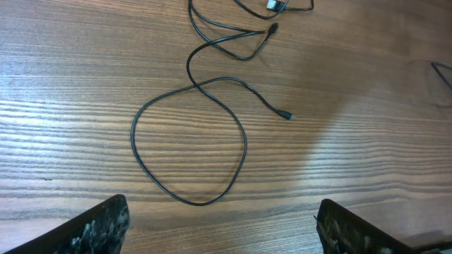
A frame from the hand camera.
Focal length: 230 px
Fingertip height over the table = 20.1 centimetres
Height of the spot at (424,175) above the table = 0.0 centimetres
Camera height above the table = 29.5 centimetres
